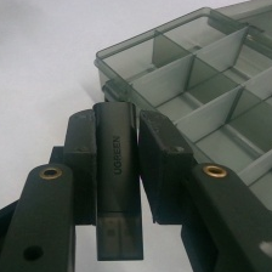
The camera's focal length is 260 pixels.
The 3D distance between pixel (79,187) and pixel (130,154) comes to 0.029 m.
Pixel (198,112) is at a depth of 0.183 m.
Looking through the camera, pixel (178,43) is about 0.268 m away.
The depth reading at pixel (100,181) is 0.093 m.
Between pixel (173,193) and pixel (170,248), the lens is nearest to pixel (173,193).
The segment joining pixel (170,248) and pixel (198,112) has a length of 0.089 m.
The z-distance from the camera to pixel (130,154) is 0.100 m.
